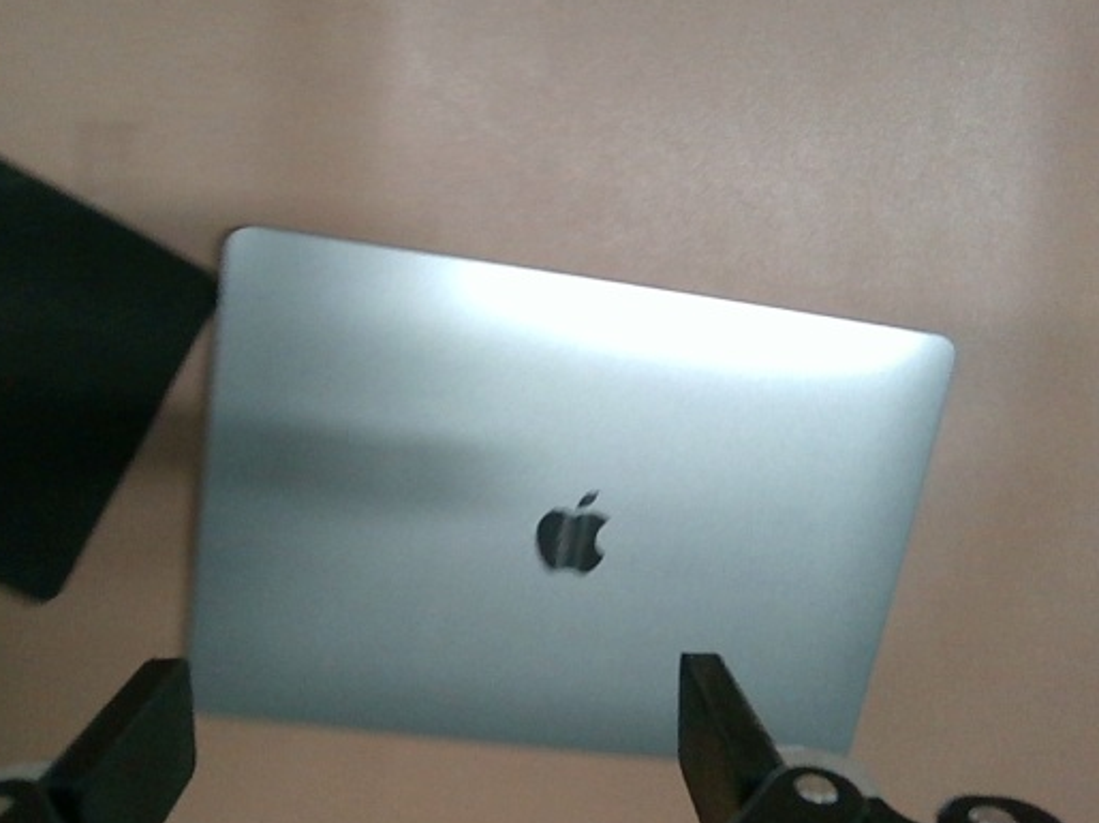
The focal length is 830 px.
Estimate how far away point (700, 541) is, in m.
0.36
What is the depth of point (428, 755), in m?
0.37
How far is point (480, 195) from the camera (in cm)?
32.7
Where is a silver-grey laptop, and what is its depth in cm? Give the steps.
Pixel: (501, 488)
Edge pixels: (206, 466), (904, 553)
Size in pixels = √((904 − 206)² + (553 − 466)²) = 703 px
Physical size ≈ 30.4 cm
Distance = focal length × physical size / size in pixels = 830 × 30.4 / 703 = 35.9 cm
